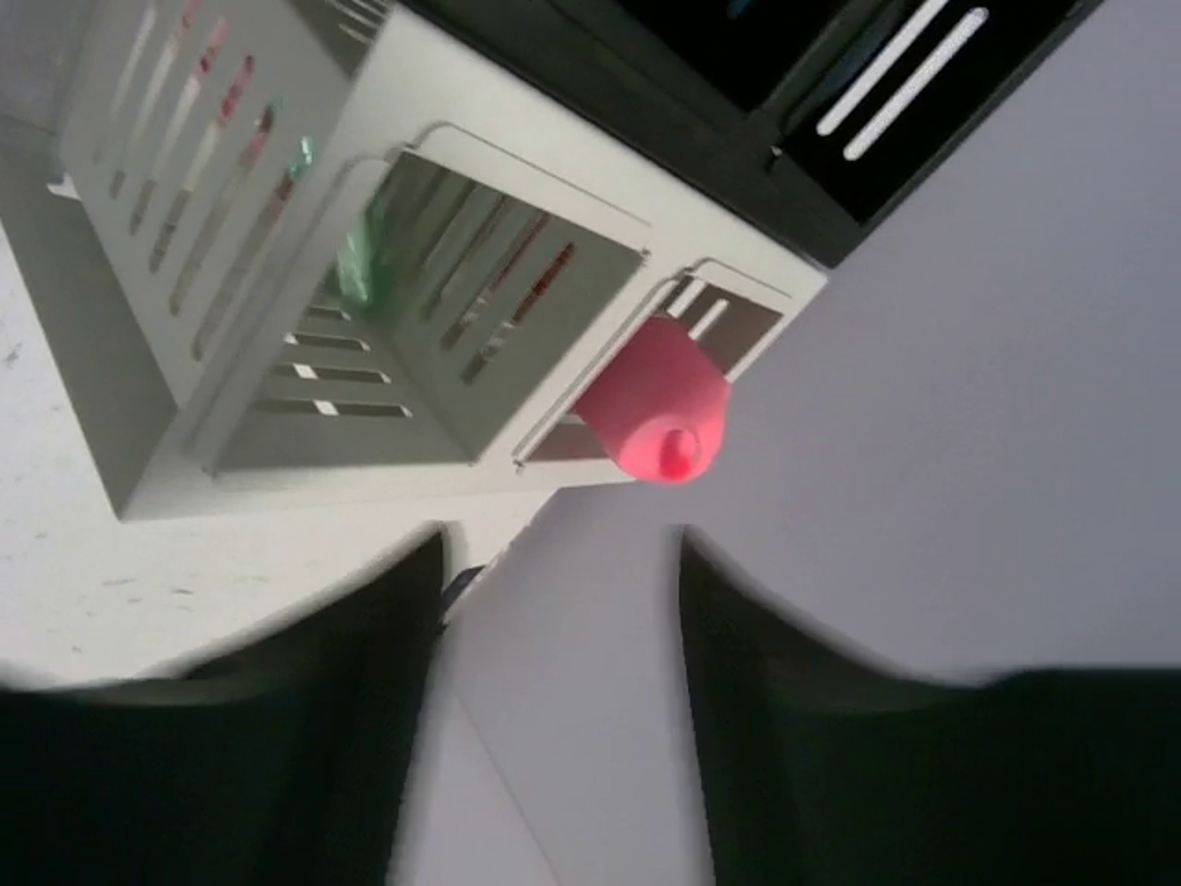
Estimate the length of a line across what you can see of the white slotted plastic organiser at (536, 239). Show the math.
Real size ≈ 14.2 cm
Opposite edges: (107, 259), (733, 216)
Size in the image = sqrt((733 - 107)^2 + (259 - 216)^2) = 627 px
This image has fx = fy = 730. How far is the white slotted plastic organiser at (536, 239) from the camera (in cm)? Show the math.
Depth = focal length * real size / size in the image = 730 * 14.2 / 627 = 16.5 cm
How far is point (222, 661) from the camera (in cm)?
7.8
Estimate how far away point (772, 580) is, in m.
0.544
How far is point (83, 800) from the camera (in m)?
0.042
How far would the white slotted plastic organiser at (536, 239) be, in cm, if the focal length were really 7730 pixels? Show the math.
Depth = focal length * real size / size in the image = 7730 * 14.2 / 627 = 175.1 cm
